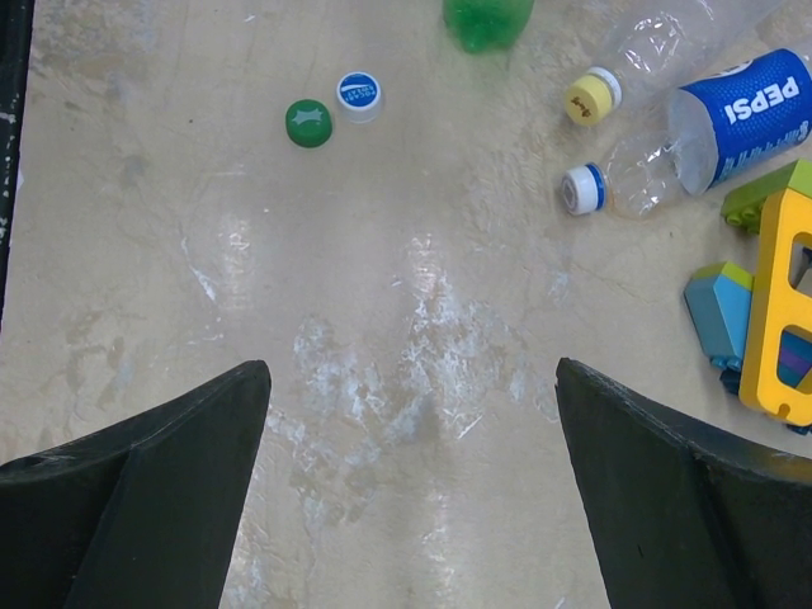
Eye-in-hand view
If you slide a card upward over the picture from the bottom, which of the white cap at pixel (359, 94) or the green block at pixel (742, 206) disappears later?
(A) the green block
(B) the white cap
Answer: B
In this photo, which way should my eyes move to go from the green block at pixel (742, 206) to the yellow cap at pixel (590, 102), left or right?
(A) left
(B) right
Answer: A
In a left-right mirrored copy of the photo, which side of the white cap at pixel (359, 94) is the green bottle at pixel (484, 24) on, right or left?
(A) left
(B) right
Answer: A
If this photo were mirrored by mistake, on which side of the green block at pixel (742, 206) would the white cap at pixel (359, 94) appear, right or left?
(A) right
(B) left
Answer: A
